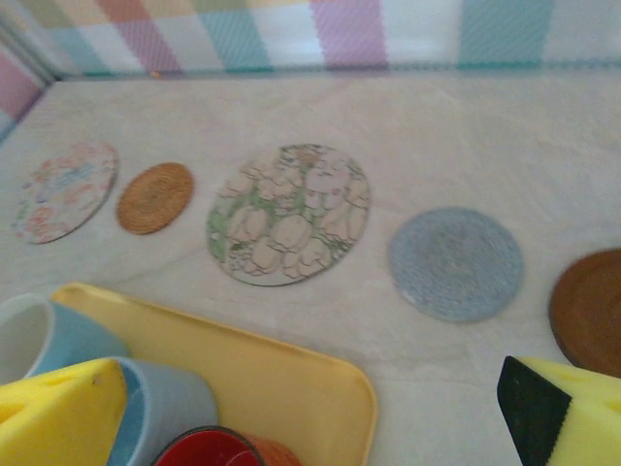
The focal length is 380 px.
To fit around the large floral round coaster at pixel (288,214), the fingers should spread 18.3 centimetres.
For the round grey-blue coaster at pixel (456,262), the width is 10.7 centimetres.
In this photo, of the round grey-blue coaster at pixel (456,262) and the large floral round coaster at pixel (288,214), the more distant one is the large floral round coaster.
